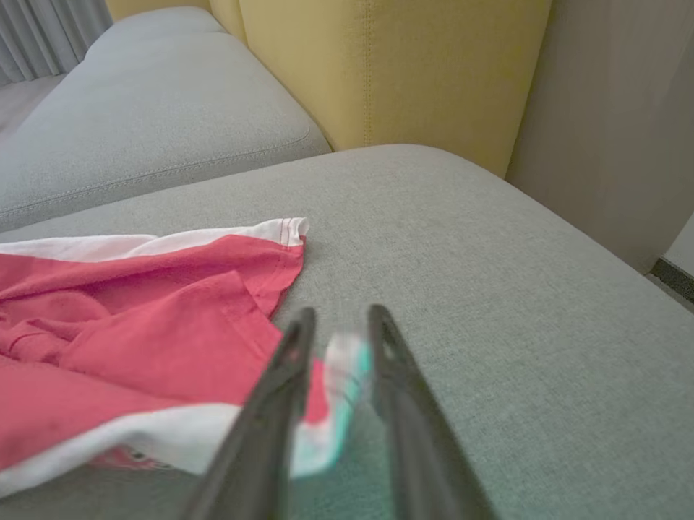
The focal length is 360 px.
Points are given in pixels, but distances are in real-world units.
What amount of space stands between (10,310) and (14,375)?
8.9cm

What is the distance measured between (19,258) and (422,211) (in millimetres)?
295

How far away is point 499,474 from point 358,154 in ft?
1.091

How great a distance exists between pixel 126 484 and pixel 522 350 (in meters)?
0.206

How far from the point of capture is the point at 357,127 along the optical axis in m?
0.552

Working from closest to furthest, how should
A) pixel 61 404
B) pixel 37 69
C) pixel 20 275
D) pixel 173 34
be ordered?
pixel 61 404
pixel 20 275
pixel 173 34
pixel 37 69

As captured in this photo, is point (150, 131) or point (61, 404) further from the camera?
point (150, 131)

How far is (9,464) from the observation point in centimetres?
11.4

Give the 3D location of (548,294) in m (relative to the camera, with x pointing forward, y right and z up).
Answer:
(0.233, 0.131, -0.023)

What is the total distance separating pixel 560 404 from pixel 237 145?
506 millimetres

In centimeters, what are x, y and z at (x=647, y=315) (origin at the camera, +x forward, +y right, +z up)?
(22.0, 18.7, -3.4)

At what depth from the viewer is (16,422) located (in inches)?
4.64

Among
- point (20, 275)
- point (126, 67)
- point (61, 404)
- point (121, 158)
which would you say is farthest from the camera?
point (126, 67)

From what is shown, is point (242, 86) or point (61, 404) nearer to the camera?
point (61, 404)

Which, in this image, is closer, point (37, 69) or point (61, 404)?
point (61, 404)

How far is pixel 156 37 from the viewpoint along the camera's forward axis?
1.303 metres

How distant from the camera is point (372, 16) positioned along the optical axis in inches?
17.95

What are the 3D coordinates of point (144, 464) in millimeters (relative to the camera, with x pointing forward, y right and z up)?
(141, -86, -87)

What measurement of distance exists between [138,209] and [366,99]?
0.344 meters

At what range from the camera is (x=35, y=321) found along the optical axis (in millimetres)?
184

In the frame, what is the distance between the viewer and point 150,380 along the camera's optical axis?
158 millimetres

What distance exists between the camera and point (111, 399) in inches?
5.04

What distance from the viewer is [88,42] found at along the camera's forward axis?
9.007 ft
